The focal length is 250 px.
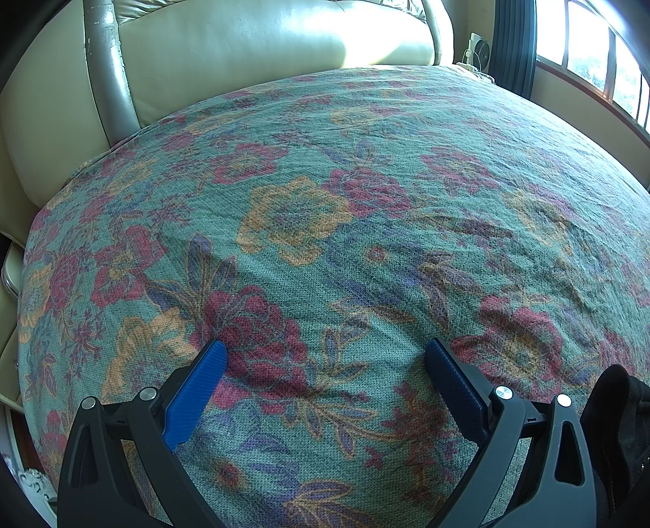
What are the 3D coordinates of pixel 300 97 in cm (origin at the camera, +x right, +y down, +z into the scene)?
(-3.9, -27.8, 32.6)

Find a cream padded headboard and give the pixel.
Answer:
[264,44]

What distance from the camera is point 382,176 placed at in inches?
6.97

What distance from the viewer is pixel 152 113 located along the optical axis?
0.309 m

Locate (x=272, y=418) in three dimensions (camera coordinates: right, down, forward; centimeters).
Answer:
(-2.1, 5.8, 8.4)

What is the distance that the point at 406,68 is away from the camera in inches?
22.77

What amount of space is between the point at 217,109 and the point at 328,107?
0.187 m

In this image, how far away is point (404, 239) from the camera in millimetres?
137

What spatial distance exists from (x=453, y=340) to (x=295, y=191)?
0.138 meters

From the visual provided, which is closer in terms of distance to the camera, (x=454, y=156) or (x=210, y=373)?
(x=210, y=373)

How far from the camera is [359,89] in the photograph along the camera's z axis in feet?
1.175

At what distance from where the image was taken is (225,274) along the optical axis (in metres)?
0.130

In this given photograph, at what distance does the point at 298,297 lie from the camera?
11.8 cm

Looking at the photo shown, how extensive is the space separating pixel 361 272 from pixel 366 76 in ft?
1.859

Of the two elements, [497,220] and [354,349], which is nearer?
[354,349]

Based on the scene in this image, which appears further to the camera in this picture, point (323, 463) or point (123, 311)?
point (123, 311)

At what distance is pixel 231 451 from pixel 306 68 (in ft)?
2.263

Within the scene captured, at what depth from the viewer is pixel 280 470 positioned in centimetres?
7.0
